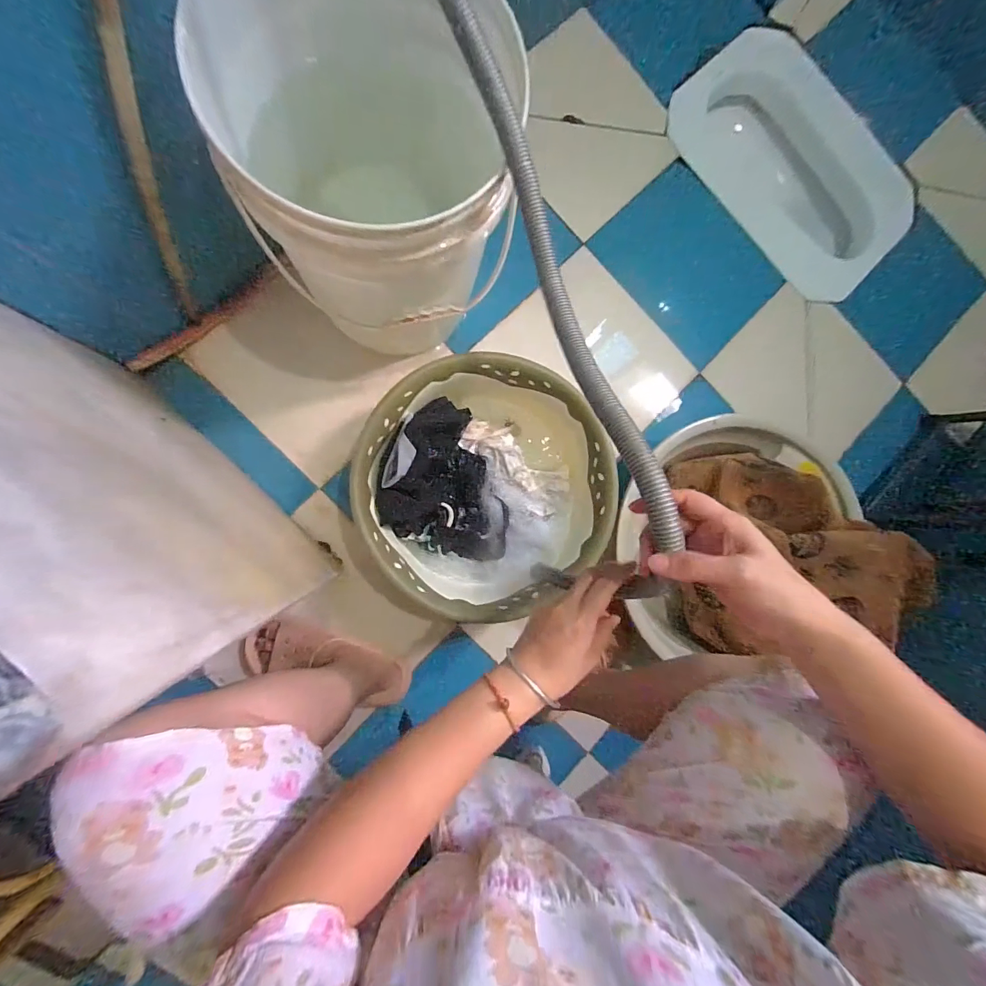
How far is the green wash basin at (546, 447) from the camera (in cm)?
66.4
